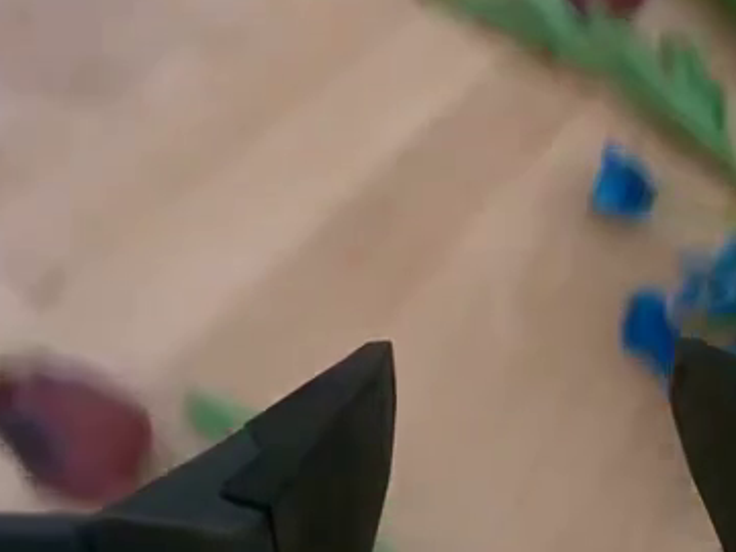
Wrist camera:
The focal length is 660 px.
**Can you see whether pixel column 93, row 463 or pixel column 442, row 211 is farther from the camera?**
pixel column 442, row 211

**By how much does the camera's distance to pixel column 230, row 64 exceed its distance to pixel column 322, row 438 in centimetres? Just the number.**
23.9

**From this vantage point, how far off is pixel column 663, row 244 in centimetres? Just the number.**
27.6

**Report the depth value at pixel column 230, row 346. In centimetres, please. Just the number.**
24.4

